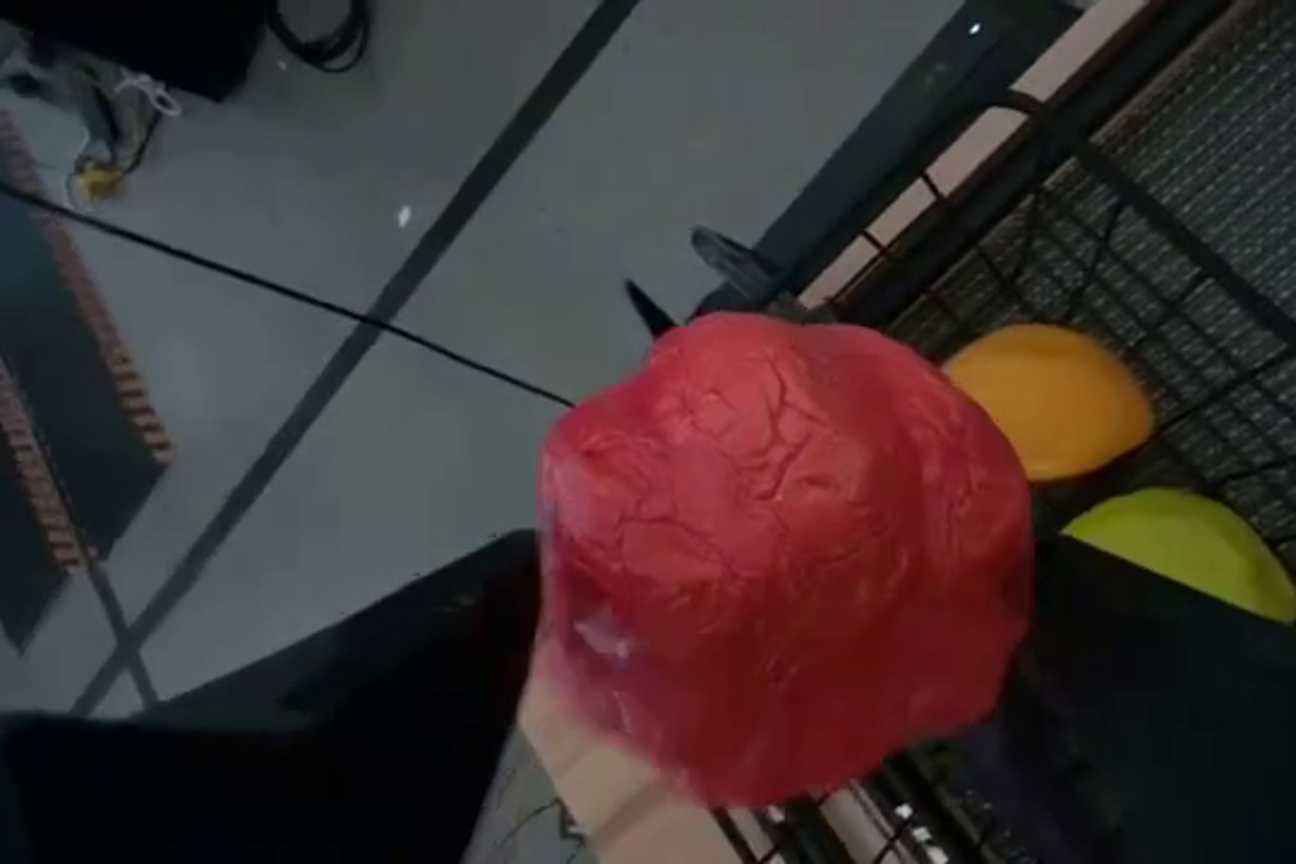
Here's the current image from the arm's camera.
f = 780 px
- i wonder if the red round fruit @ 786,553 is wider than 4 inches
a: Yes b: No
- b
